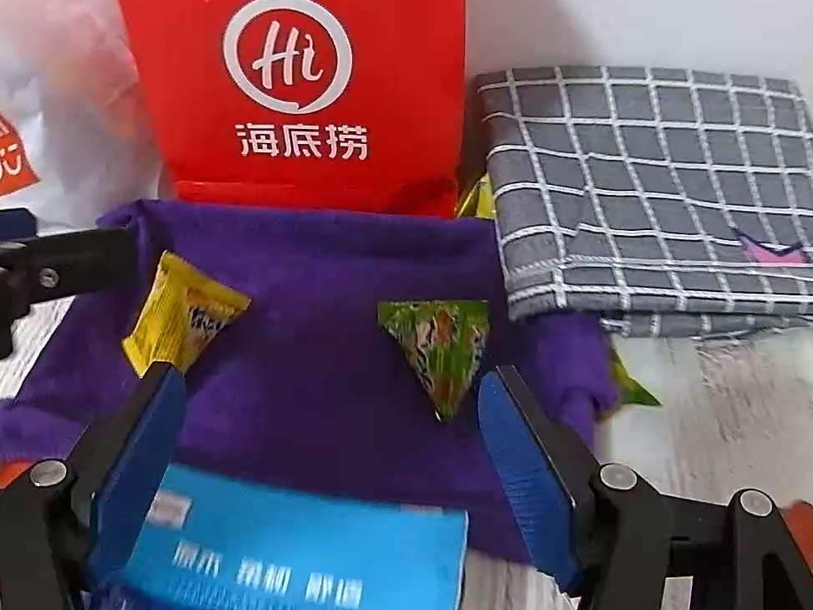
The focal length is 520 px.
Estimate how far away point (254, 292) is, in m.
0.371
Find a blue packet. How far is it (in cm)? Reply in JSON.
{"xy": [311, 589], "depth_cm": 16.8}
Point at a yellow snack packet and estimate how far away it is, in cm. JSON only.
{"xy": [181, 309], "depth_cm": 30.3}
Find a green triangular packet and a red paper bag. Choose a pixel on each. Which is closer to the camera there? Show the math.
Green triangular packet: at (442, 347), depth ≈ 26.8 cm
Red paper bag: at (295, 37), depth ≈ 30.5 cm
Depths: 26.8 < 30.5
Closer to the camera: green triangular packet
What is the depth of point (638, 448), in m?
0.248
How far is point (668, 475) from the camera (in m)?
0.231
